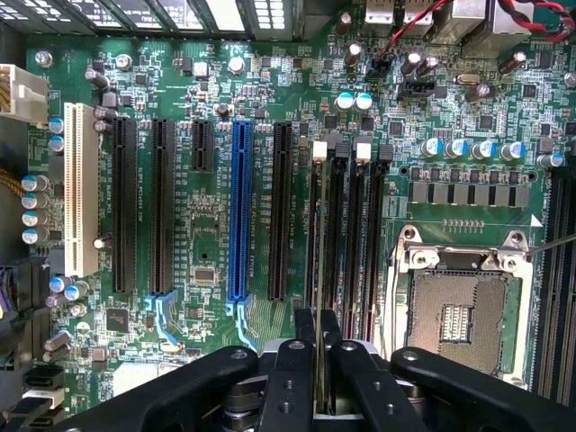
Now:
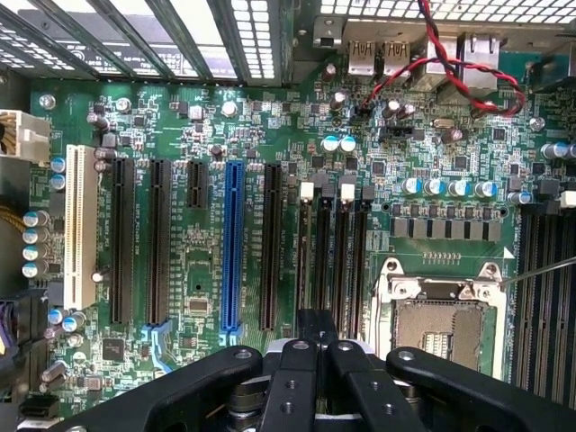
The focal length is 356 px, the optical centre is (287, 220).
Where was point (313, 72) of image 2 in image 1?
[326, 25]
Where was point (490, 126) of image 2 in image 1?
[520, 82]
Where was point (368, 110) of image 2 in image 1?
[386, 62]
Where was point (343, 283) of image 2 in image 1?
[357, 252]
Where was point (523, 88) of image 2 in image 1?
[558, 37]
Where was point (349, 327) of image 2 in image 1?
[363, 298]
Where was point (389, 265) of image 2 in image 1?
[406, 232]
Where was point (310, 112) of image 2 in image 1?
[323, 69]
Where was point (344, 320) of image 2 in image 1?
[358, 291]
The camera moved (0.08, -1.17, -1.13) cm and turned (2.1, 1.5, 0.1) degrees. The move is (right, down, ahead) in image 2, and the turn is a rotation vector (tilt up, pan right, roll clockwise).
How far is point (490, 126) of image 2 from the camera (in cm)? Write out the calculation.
Match in image 1: (520, 82)
Lens distortion: small
Corrected for the turn = (520, 82) rotated by (-2.1, -1.5, -0.1) degrees = (504, 99)
Shift in y = 99 - 126 = -27 px
Pixels from centre = 99 - 220 = -121 px
Depth = (focal length · move down - pixels from centre · move ahead) / shift = (356 · (-1.17) - (-121) · (-1.13)) / (-27) = (-416.52 - 136.73) / (-27) = -553.25 / (-27) = 20.5 cm
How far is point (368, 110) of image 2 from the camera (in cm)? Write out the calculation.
Match in image 1: (386, 62)
Lens distortion: small
Corrected for the turn = (386, 62) rotated by (-2.1, -1.5, -0.1) degrees = (374, 78)
Shift in y = 78 - 110 = -32 px
Pixels from centre = 78 - 220 = -142 px
Depth = (focal length · move down - pixels from centre · move ahead) / shift = (356 · (-1.17) - (-142) · (-1.13)) / (-32) = (-416.52 - 160.46) / (-32) = -576.98 / (-32) = 18.0 cm
